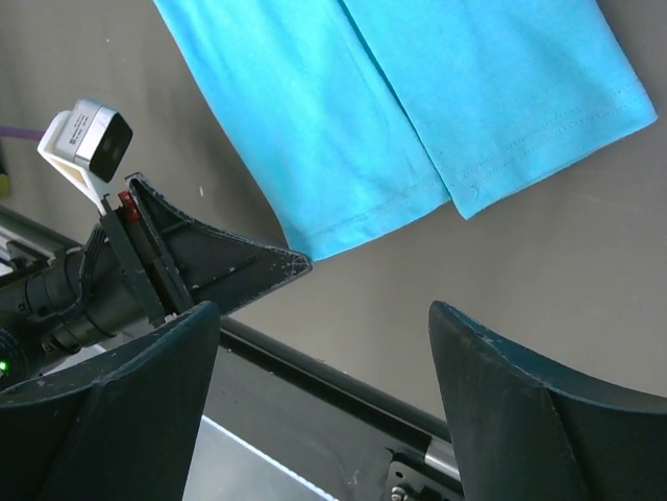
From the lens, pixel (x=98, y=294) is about 24.2 centimetres away.
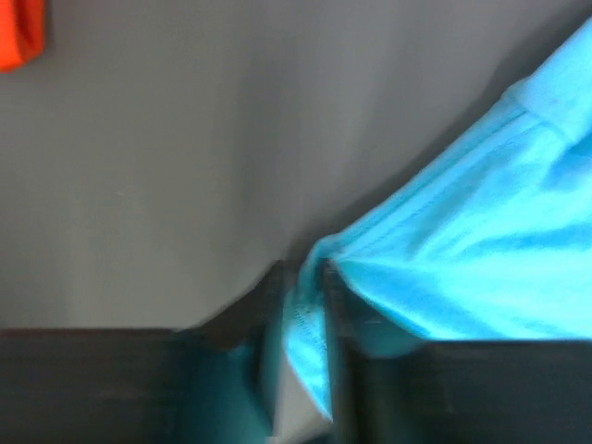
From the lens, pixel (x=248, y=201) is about 14.4 centimetres away.
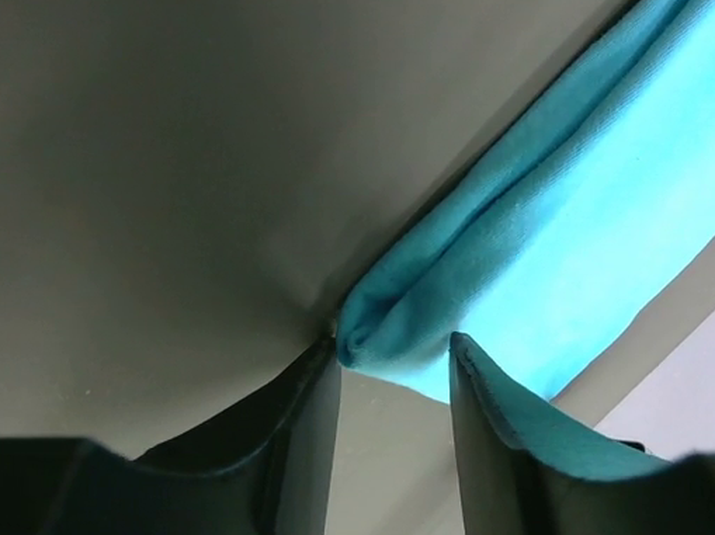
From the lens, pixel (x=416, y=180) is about 12.7 centimetres away.
